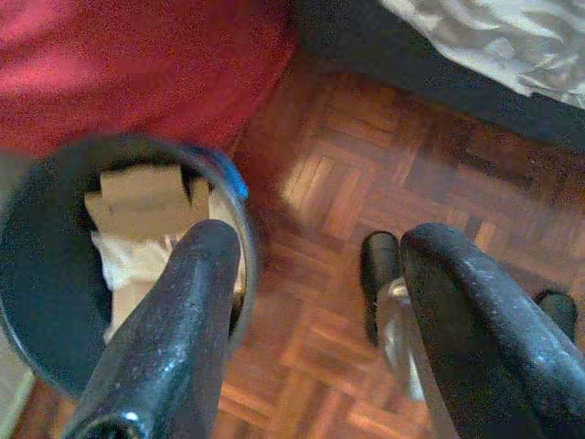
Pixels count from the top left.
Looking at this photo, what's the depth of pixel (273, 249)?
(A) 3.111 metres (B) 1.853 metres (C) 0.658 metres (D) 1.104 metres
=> C
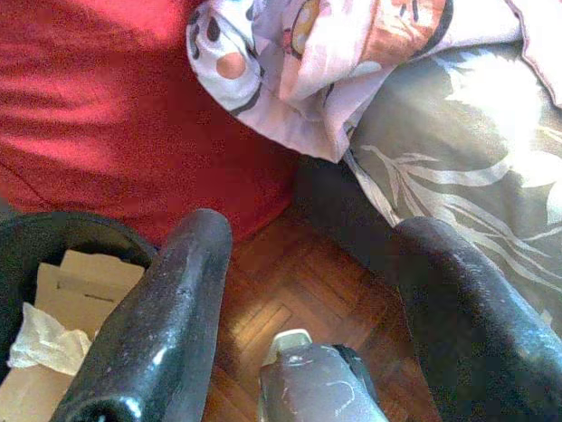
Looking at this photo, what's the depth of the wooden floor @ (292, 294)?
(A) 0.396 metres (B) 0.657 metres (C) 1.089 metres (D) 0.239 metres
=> B
